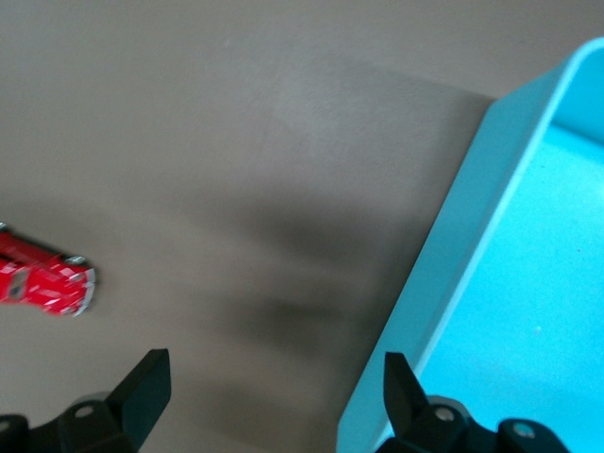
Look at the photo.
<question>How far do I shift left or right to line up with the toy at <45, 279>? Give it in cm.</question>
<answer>Left by 18.7 centimeters</answer>
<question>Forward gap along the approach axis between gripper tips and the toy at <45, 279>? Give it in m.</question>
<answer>About 0.118 meters</answer>
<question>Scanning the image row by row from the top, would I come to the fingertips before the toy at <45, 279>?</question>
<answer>No</answer>
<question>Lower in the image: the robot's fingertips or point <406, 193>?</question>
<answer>The robot's fingertips</answer>
